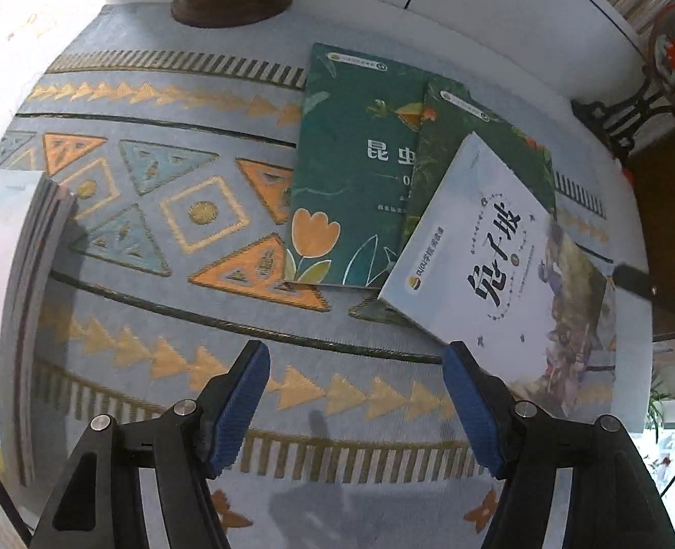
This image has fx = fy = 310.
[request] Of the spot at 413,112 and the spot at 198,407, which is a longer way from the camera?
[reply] The spot at 413,112.
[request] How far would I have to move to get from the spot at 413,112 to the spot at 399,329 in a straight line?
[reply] About 7.2 inches.
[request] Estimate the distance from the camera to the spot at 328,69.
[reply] About 9.0 inches.
